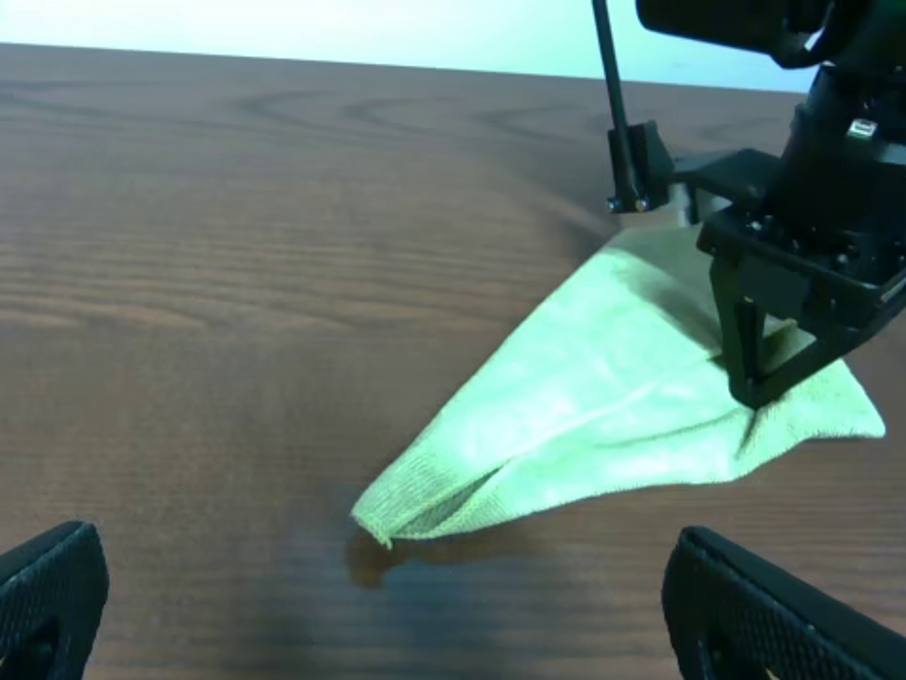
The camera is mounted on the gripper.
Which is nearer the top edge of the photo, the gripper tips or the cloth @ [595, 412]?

the cloth @ [595, 412]

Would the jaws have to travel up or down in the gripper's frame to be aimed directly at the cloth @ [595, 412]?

down

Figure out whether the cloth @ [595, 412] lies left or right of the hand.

right

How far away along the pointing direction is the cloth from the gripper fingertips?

roughly 6.3 in

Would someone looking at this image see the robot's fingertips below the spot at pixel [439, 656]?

no

